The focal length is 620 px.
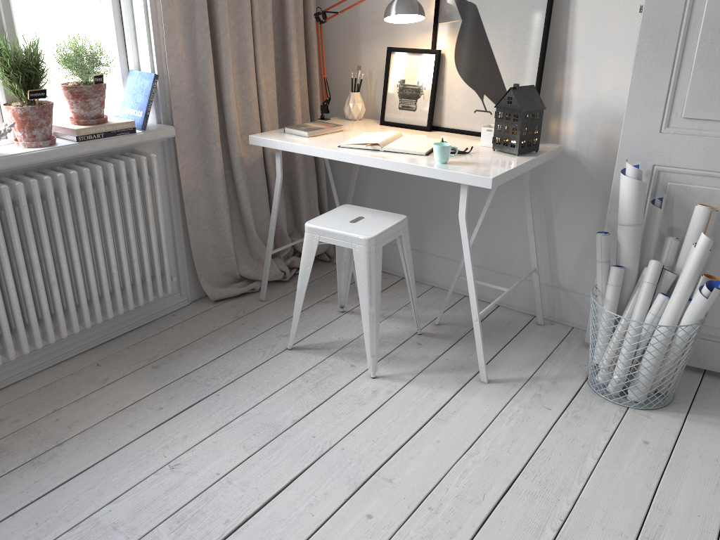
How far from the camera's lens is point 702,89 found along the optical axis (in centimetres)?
205

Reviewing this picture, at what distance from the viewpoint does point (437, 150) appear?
213 centimetres

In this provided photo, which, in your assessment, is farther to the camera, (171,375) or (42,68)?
(171,375)

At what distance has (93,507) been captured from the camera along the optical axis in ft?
5.63

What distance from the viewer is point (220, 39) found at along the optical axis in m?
2.50

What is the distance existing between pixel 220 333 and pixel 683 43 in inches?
79.3

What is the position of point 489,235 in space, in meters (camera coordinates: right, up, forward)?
(0.59, 0.14, 2.82)

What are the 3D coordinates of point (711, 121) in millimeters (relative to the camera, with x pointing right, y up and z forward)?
(1169, 488, 2076)

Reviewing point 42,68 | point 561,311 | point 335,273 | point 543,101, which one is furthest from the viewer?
point 335,273

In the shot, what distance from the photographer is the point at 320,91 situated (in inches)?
123

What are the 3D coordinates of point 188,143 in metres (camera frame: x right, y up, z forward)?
(-0.71, 0.52, 2.60)

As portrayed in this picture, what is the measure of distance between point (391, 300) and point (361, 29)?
1265 mm

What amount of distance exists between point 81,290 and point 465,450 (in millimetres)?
1481

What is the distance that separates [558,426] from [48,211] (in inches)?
74.1

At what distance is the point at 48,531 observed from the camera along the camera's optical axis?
5.38 ft

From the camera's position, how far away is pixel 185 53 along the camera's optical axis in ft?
8.07

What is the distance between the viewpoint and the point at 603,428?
2.06m

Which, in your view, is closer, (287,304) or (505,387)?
(505,387)

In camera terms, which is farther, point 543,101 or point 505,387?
point 543,101

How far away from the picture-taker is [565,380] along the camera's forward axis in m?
2.32

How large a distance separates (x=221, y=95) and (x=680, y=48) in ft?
5.68

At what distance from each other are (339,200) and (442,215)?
617mm

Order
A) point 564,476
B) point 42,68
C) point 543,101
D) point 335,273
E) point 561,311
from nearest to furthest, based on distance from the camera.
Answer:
point 564,476
point 42,68
point 543,101
point 561,311
point 335,273
